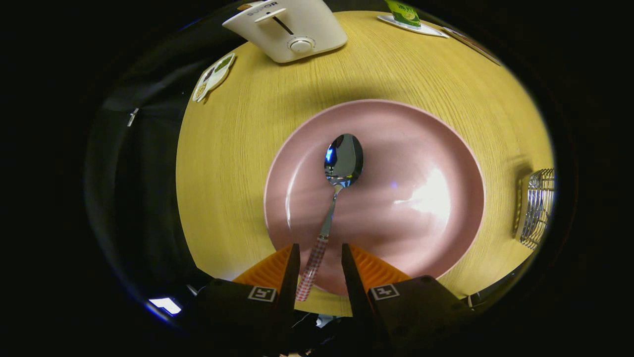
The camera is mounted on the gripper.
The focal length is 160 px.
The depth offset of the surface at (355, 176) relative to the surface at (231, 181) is -7.5 cm.
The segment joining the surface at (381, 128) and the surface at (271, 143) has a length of 12.9 cm.
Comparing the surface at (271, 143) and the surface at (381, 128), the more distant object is the surface at (271, 143).
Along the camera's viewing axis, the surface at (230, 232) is 21.9 cm out.
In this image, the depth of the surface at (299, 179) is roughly 16.4 cm.
